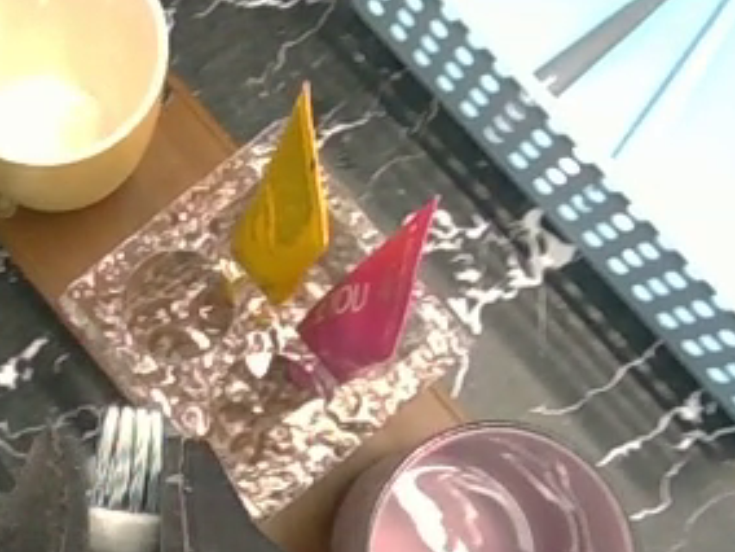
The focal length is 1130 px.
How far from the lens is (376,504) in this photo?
0.36 m

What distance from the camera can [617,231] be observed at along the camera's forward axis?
1.539ft

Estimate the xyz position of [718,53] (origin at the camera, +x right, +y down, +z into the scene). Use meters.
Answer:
(0.152, -0.099, 0.543)

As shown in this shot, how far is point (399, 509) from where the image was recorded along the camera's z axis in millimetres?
384

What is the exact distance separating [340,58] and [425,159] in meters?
0.06

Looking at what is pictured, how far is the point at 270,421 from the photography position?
365mm

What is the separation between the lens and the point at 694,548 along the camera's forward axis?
0.50m

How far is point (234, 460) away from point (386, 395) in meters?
0.05

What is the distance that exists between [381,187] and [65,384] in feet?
0.53

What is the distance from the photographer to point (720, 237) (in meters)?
0.52

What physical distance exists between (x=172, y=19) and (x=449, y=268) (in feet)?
0.54

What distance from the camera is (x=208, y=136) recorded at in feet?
1.51

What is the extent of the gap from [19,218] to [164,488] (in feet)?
1.10

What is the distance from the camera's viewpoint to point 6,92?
0.35 metres

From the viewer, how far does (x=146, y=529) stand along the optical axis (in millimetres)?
127

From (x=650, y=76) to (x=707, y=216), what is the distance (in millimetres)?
67

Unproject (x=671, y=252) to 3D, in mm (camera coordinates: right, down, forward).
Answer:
(110, -8, 446)

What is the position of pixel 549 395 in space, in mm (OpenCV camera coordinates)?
(74, 51, 498)
